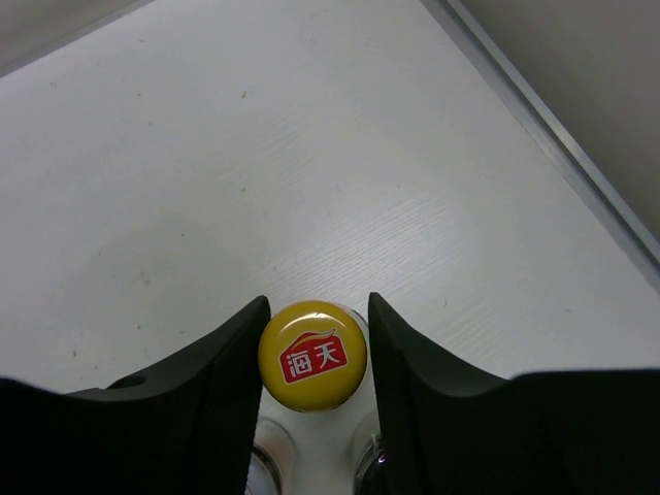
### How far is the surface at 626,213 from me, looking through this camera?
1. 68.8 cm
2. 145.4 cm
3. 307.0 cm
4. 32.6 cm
4.

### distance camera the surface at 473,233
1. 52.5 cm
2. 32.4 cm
2.

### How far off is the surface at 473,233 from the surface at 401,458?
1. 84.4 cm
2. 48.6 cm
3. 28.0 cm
3.

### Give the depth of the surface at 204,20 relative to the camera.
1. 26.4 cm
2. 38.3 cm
2.

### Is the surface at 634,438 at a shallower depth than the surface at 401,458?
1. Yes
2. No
1.

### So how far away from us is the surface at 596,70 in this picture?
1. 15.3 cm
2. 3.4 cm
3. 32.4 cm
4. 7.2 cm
3.

